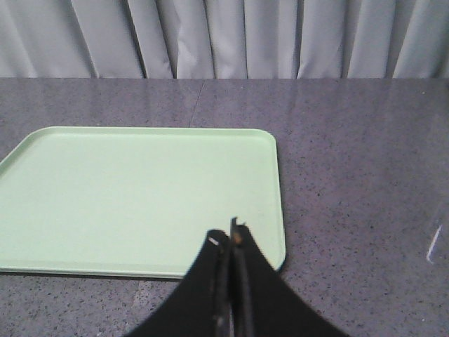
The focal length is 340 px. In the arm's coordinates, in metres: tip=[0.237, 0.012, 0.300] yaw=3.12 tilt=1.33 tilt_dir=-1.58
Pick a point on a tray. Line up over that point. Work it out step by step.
Tray: pixel (141, 197)
Going straight down, the gripper lands: below the image
Gap right in the image ≈ -0.116 m
Gap up in the image ≈ 0.247 m
Image right, in the arm's axes = (cos(yaw), sin(yaw)) = (cos(3.12), sin(3.12)) = (-1.000, 0.022)
Image up, in the arm's axes = (-sin(yaw), cos(yaw)) = (-0.022, -1.000)
Move = gap right × image right + gap up × image up = -0.116 × (-1.000, 0.022) + 0.247 × (-0.022, -1.000) = (0.111, -0.250) m
Target = tip + move = (0.237, 0.012) + (0.111, -0.250) = (0.348, -0.238) m
Distance to move = √(0.111² + (-0.250)²) = 0.274 m
Lined up before moving (within 0.02 m)? 0.274 ≥ 0.02, so no
